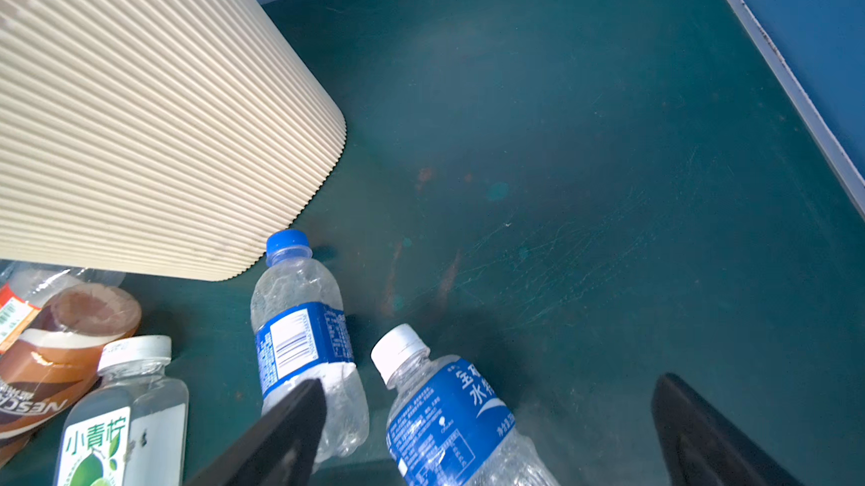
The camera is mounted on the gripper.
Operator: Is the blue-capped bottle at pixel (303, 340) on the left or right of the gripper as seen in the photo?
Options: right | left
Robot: left
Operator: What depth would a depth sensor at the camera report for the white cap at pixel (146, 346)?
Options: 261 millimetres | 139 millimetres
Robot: 261 millimetres
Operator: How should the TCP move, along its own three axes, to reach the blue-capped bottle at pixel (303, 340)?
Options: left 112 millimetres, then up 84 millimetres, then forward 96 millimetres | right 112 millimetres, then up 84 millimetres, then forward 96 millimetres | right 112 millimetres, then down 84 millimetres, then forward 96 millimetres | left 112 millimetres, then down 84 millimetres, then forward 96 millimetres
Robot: left 112 millimetres, then down 84 millimetres, then forward 96 millimetres
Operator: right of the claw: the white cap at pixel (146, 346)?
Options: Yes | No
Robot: No
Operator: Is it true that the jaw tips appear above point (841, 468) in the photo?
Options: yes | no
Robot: yes
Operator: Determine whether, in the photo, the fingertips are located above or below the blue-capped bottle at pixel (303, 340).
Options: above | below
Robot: below
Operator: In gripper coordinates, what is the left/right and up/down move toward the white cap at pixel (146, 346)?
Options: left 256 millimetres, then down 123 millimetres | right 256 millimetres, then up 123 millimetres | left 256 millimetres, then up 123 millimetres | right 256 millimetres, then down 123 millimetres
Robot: left 256 millimetres, then down 123 millimetres
